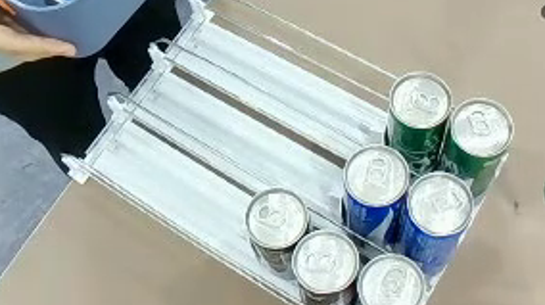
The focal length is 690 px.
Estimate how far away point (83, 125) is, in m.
1.048
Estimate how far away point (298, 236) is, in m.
0.536
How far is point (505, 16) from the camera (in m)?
0.723
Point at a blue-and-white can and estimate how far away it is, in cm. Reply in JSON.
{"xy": [375, 171], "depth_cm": 53.0}
